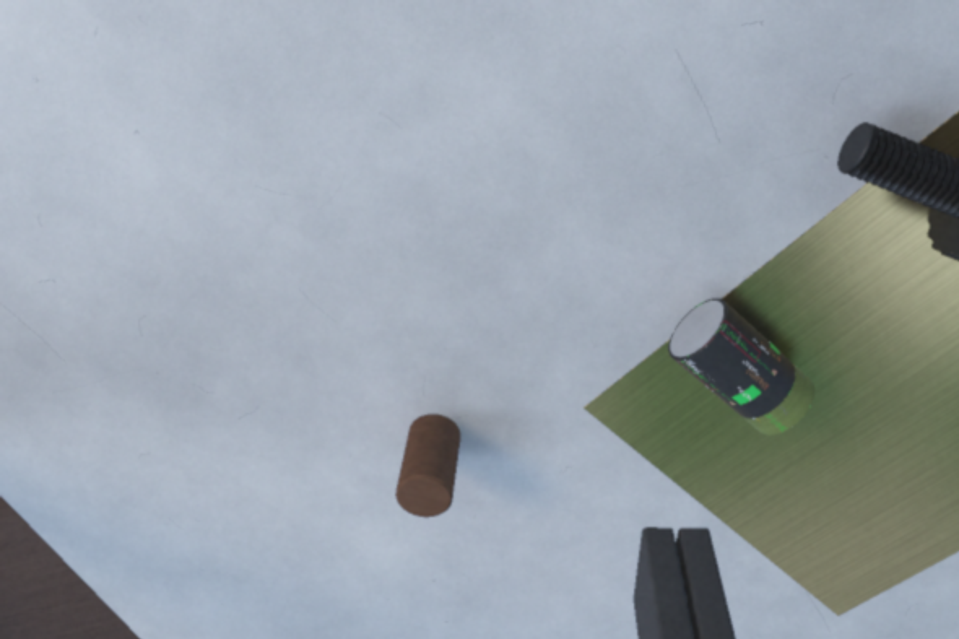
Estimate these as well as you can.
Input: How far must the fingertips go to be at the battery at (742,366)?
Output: Around 22.6 centimetres.
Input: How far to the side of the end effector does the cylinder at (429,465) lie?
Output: Left 6.8 centimetres.
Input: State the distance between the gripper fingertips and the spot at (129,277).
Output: Around 31.5 centimetres.
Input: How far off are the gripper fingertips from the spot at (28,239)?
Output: Around 33.8 centimetres.
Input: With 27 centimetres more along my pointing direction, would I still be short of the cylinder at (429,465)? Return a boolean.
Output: False
